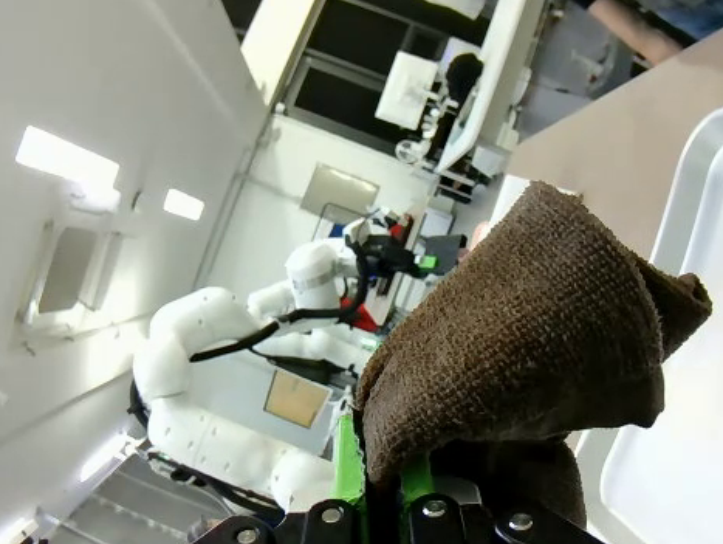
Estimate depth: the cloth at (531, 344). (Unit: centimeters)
10.1
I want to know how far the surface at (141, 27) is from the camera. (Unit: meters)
2.789
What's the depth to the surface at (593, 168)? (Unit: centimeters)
71.2
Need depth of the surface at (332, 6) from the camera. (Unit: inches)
232.1
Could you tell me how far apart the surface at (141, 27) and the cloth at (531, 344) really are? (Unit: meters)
3.268
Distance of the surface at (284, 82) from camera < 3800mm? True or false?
False
